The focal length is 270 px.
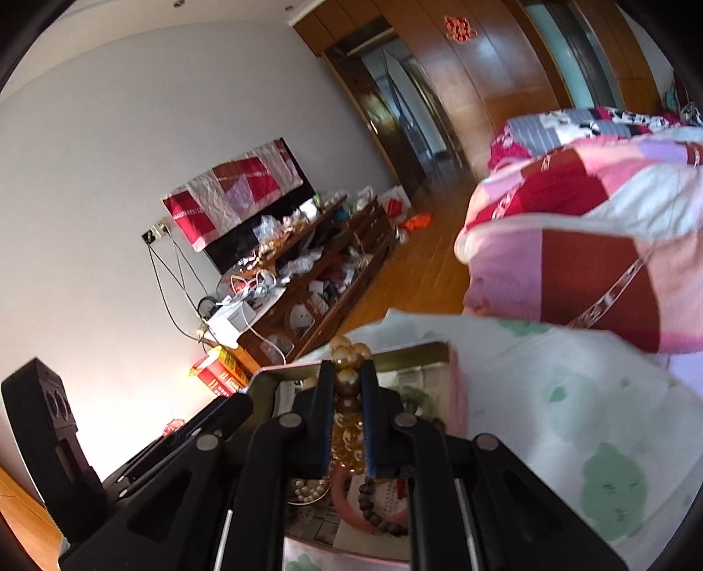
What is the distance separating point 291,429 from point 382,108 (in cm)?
371.9

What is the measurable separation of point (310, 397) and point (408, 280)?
1.517 metres

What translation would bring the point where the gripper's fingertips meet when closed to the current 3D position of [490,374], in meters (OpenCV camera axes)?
(0.115, 0.021, 0.054)

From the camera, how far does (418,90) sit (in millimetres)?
2726

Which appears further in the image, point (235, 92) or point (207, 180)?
point (235, 92)

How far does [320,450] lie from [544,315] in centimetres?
34.4

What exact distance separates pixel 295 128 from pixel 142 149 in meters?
1.257

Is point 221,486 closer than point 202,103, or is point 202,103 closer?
point 221,486

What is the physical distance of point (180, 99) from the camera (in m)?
1.197

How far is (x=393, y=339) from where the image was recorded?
274 millimetres

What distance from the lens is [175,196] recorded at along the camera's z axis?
1.104m

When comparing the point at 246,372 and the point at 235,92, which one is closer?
the point at 246,372

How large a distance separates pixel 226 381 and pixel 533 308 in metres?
1.309

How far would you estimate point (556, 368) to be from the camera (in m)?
0.146

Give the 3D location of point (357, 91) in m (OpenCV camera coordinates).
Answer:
(0.180, -2.432, 2.431)

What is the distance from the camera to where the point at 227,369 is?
1.216m

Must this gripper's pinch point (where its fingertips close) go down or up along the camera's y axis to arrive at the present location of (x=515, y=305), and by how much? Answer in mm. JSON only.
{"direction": "up", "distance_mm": 30}

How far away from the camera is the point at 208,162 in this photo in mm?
1392

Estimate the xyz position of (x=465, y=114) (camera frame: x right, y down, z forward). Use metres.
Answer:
(1.222, -1.855, 2.004)

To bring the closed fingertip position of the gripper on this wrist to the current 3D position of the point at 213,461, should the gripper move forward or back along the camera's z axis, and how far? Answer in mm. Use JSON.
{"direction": "back", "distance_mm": 70}

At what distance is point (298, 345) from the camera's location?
130.9 cm

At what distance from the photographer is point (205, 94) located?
4.339 ft

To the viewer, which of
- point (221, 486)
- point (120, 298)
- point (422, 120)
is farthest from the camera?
point (422, 120)

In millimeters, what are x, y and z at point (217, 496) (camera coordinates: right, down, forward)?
(-35, 54, 54)

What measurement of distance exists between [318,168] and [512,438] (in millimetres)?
2274

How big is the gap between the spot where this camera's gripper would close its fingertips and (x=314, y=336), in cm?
126.7

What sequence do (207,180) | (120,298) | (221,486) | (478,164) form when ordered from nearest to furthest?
(221,486)
(120,298)
(207,180)
(478,164)
